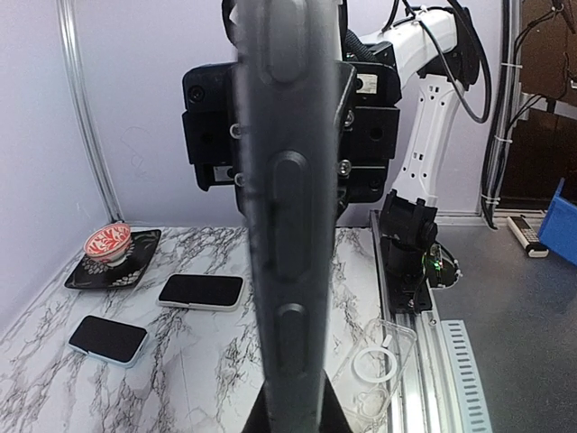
The photo places pixel <423, 271> at a depth of 0.481 m.
Going straight from pixel <235, 338> to pixel <453, 308> covers 0.341 m.
Along the camera's viewing axis, pixel <453, 308> is 0.428 m out.
Out of pixel <382, 215> and pixel <77, 272>, the one further from the camera is pixel <77, 272>.
Ranking pixel <211, 227> and pixel <147, 290> by depth, the farther comes out as pixel <211, 227>.
From the lens, pixel <235, 338> is about 0.421 m away.
